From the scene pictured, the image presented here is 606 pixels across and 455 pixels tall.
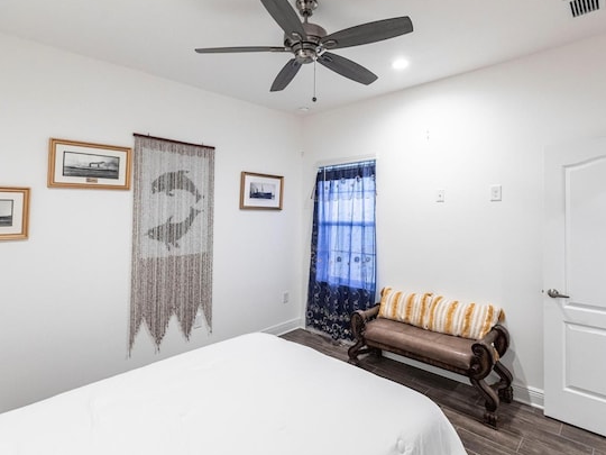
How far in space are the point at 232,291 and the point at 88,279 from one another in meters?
1.36

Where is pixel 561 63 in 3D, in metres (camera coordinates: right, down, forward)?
(1.98, -1.25, 2.36)

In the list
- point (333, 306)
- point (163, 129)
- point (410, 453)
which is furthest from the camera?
point (333, 306)

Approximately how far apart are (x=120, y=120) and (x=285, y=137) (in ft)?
6.07

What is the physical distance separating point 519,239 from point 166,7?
3045 mm

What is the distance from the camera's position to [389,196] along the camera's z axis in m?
3.40

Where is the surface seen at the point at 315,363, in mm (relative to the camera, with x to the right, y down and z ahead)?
(82, 806, 1908)

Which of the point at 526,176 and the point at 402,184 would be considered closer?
the point at 526,176

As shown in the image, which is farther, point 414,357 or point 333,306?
point 333,306

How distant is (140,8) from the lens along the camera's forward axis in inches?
83.0

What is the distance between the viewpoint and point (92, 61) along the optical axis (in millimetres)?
2760

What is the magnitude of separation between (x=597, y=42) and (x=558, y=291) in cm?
182

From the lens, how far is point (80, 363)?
2715mm

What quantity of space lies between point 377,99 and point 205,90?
181 cm

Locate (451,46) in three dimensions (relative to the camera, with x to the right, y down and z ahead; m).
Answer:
(1.13, -1.37, 2.40)

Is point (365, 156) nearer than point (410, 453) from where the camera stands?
No

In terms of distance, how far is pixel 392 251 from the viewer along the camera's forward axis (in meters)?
3.39

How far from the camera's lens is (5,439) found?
4.29ft

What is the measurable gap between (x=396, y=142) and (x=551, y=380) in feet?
8.04

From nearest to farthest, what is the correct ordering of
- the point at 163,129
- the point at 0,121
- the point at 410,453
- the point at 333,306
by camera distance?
the point at 410,453
the point at 0,121
the point at 163,129
the point at 333,306

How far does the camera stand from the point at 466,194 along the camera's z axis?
9.36 feet

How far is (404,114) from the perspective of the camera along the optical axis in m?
3.27

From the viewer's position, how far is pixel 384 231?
3.45m
